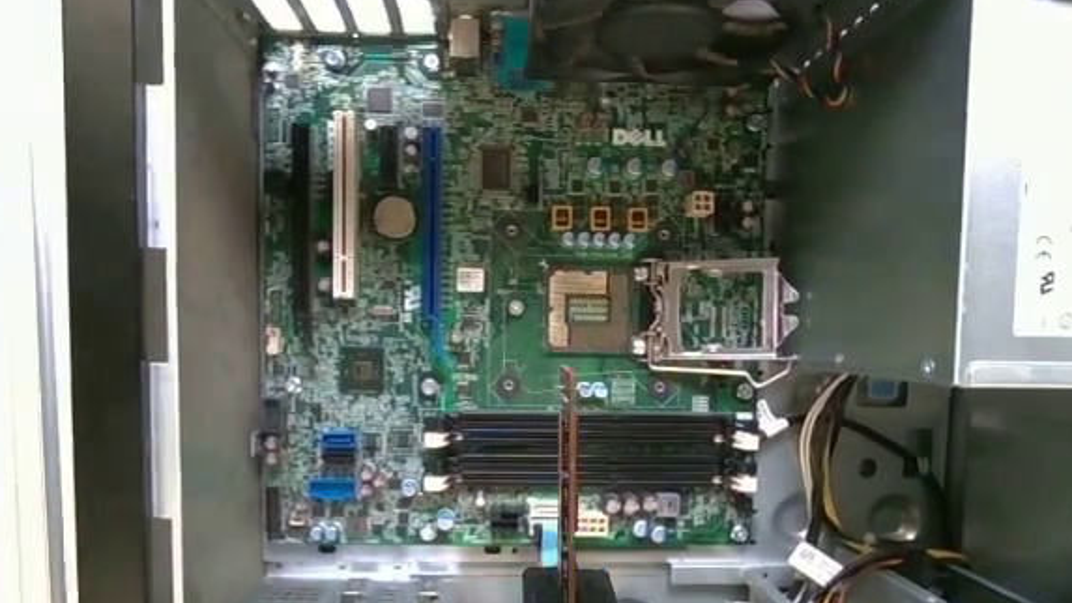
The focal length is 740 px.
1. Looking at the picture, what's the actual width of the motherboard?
246 mm.
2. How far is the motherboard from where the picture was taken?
359 mm.
